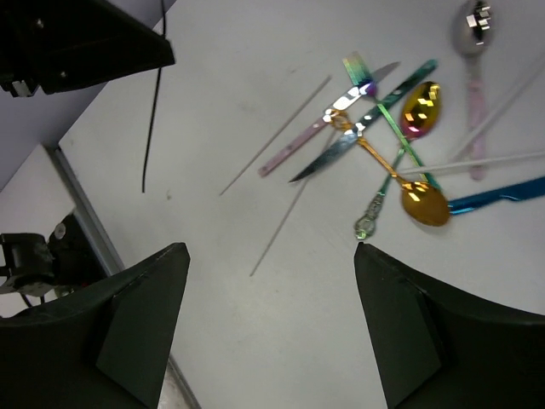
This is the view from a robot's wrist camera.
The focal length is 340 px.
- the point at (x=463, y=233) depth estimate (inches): 14.8
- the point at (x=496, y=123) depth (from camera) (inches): 14.9
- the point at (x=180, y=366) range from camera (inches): 19.2
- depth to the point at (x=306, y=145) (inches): 18.3
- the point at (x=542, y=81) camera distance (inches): 14.4
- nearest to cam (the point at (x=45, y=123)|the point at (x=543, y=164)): point at (x=543, y=164)
